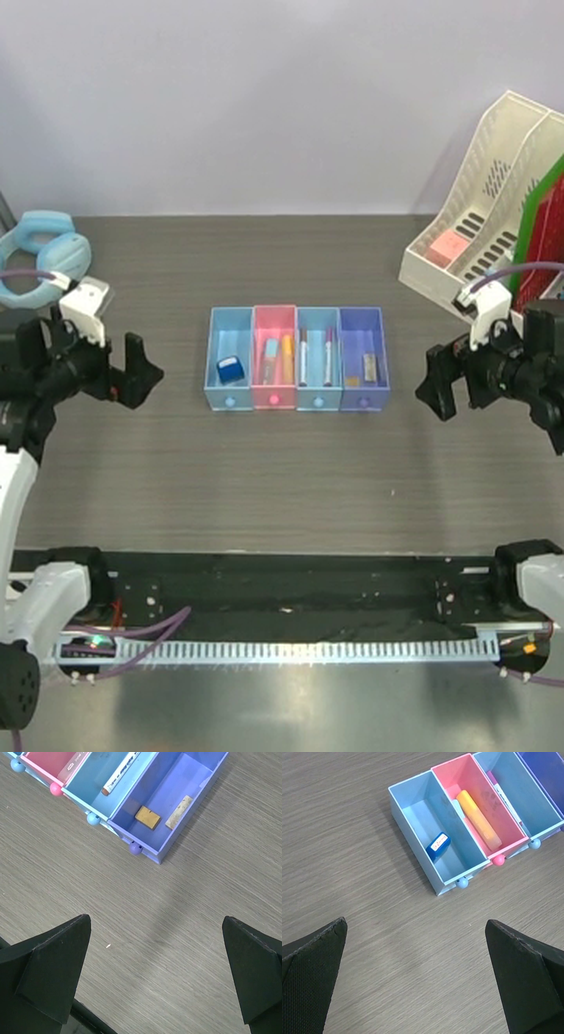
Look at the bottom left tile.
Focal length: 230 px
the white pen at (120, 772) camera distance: 35.8 centimetres
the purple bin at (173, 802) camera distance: 34.8 centimetres
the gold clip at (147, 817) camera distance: 33.8 centimetres
